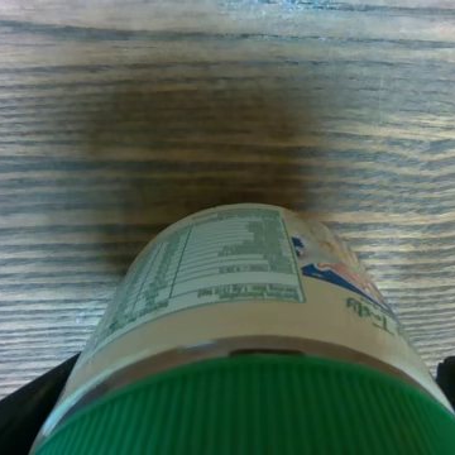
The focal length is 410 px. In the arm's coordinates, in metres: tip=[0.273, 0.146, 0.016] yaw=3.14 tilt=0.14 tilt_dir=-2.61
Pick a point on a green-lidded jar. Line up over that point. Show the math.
Green-lidded jar: at (248, 358)
Spot straight below the gripper: (264, 318)
Offset right in the picture ≈ -0.007 m
Offset up in the picture ≈ 0.032 m (measured in the arm's xy plane; from this camera angle, the point appears below the landing spot)
Picture right, in the arm's axes = (cos(yaw), sin(yaw)) = (cos(3.14), sin(3.14)) = (-1.000, 0.002)
Picture up, in the arm's axes = (-sin(yaw), cos(yaw)) = (-0.002, -1.000)
Move = offset right × picture right + offset up × picture up = -0.007 × (-1.000, 0.002) + 0.032 × (-0.002, -1.000) = (0.007, -0.032) m
New position = tip + move = (0.273, 0.146) + (0.007, -0.032) = (0.280, 0.114) m
Length of the move = √(0.007² + (-0.032)²) = 0.033 m
Lined up to begin with (within 0.02 m)? 0.033 ≥ 0.02, so no
